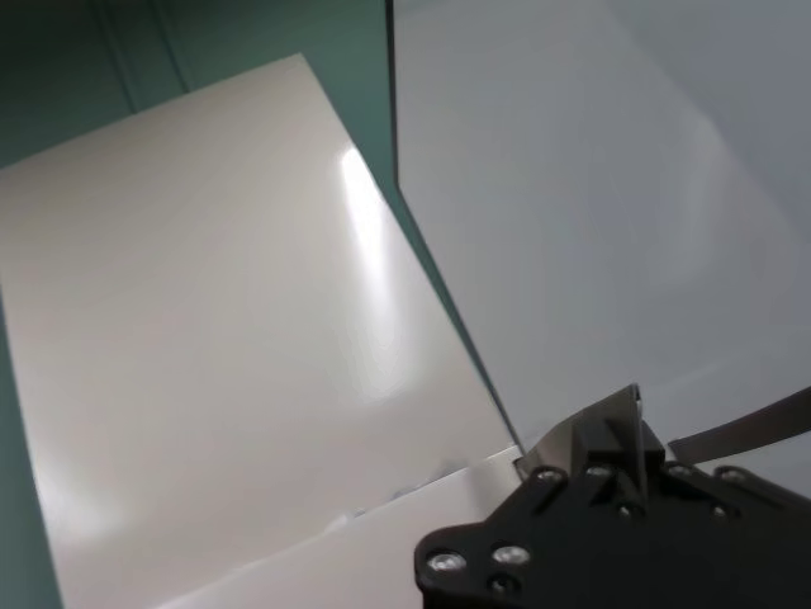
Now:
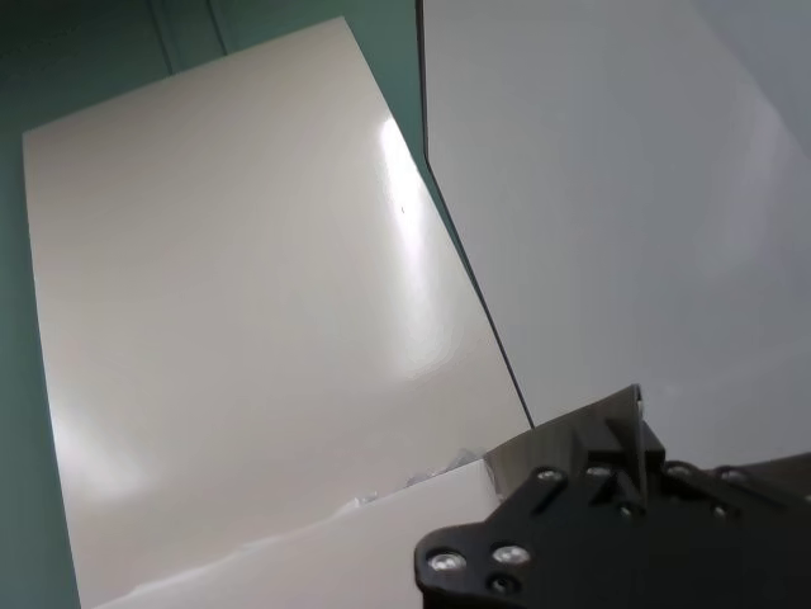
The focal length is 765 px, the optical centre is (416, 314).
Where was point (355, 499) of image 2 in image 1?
[342, 515]
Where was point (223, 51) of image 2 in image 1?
[184, 89]
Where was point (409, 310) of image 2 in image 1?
[383, 330]
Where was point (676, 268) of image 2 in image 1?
[636, 274]
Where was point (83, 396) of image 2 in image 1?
[62, 434]
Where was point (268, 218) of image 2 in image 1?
[238, 249]
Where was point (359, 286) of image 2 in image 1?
[332, 310]
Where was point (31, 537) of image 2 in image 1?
[16, 578]
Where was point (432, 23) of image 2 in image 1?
[404, 60]
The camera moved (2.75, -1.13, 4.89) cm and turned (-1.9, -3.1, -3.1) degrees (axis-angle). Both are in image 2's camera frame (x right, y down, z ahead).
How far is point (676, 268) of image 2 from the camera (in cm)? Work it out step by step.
Same point in image 1: (636, 274)
Lens distortion: small
With the camera's turn undone = (636, 274) rotated by (1.9, 3.1, 3.1) degrees = (685, 261)
Shift in x = 685 - 676 = 9 px, too small to triangulate
Depth by eye ≈ 78.9 cm
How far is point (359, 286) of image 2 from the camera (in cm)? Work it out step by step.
Same point in image 1: (332, 310)
Lens distortion: small
With the camera's turn undone = (332, 310) rotated by (1.9, 3.1, 3.1) degrees = (375, 281)
Shift in x = 375 - 359 = 16 px
Pixels from centre = 375 - 416 = -41 px
Depth = (focal length · move right - pixels from centre · move ahead) / shift = (765 · 2.75 - (-41) · 4.89) / 16 = (2103.75 - (-200.49)) / 16 = 2304.24 / 16 = 144.0 cm
